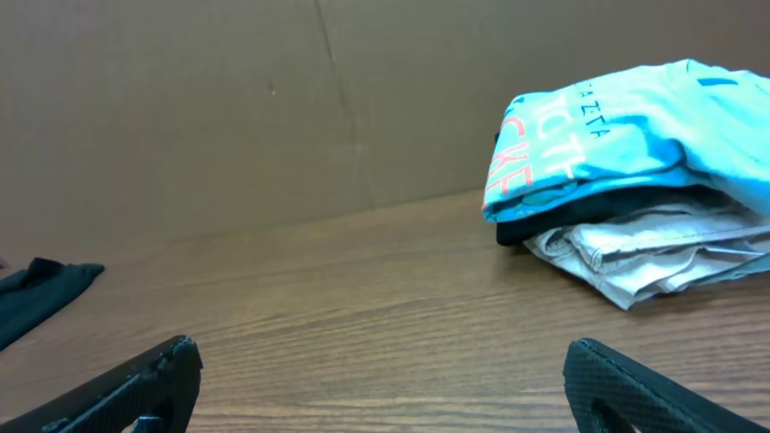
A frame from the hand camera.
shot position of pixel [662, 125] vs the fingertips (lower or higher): Higher.
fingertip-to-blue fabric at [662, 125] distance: 32.4cm.
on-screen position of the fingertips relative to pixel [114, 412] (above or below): Above.
